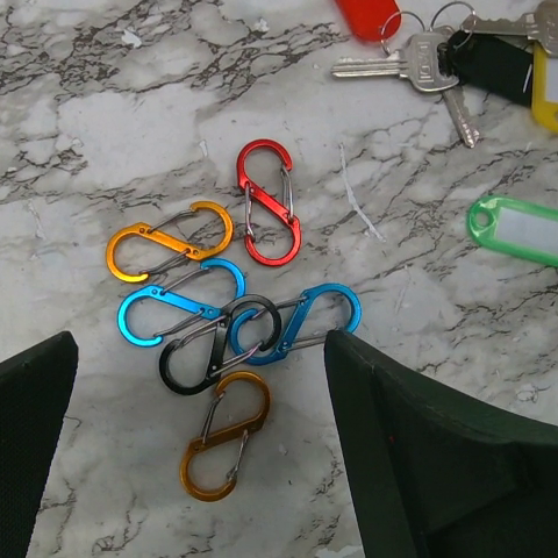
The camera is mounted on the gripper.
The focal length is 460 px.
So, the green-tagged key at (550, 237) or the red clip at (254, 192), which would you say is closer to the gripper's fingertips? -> the red clip
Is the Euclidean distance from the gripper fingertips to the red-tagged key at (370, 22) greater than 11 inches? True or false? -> false
